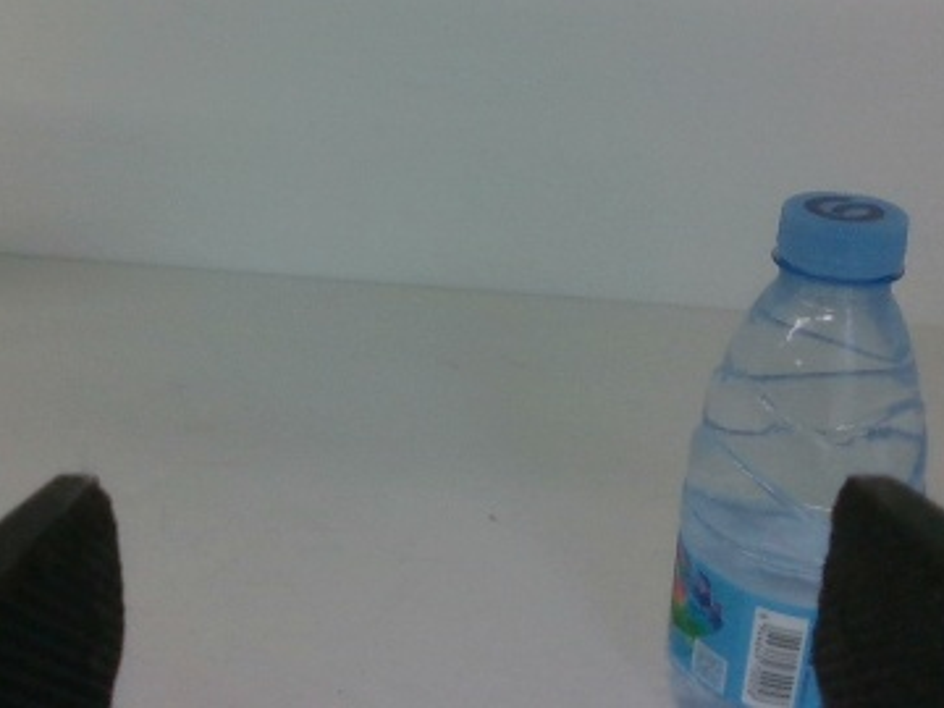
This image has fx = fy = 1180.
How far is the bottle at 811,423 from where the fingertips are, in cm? 22
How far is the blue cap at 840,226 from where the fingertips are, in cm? 21
